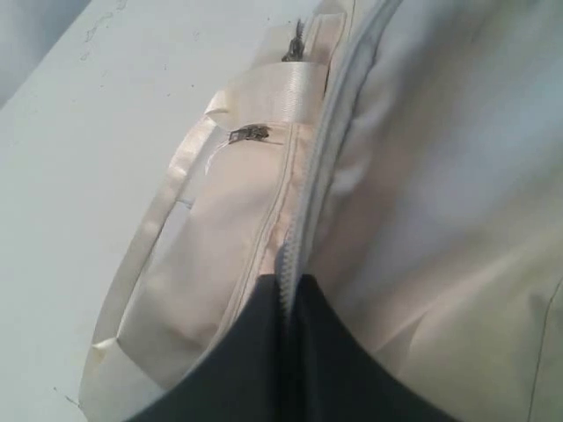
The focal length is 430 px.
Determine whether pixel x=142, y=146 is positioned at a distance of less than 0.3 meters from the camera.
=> no
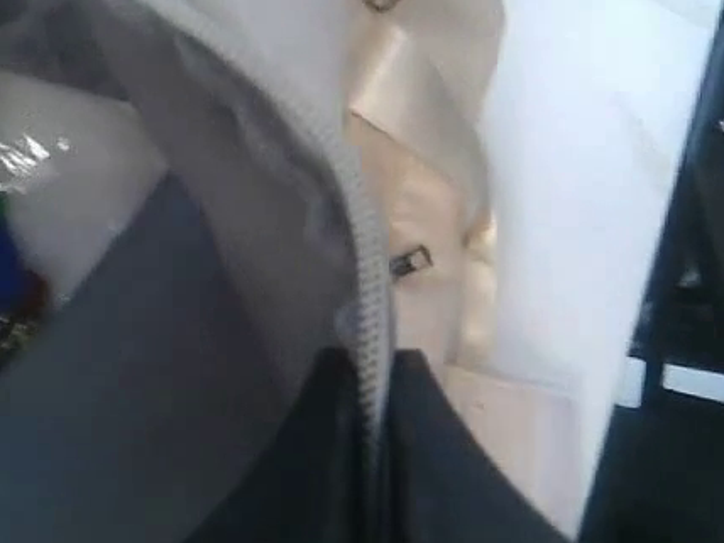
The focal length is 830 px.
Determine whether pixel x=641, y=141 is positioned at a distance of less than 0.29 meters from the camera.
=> no
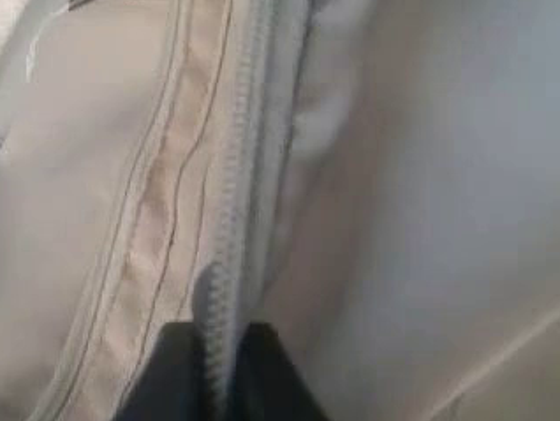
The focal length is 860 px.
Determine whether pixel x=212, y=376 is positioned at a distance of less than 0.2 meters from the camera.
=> yes
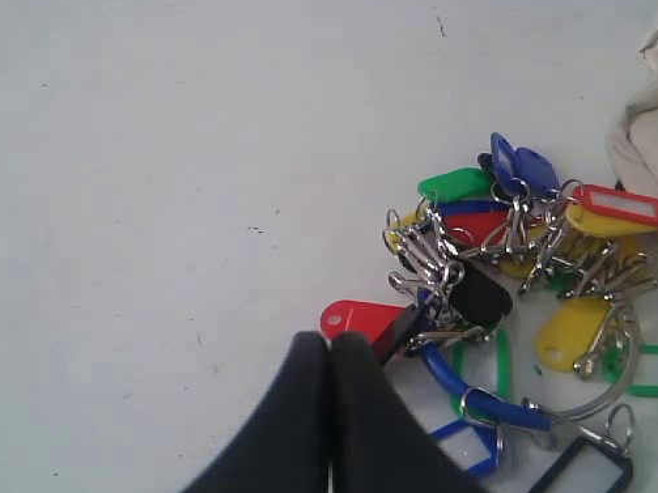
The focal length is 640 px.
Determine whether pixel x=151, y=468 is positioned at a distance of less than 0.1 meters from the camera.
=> no
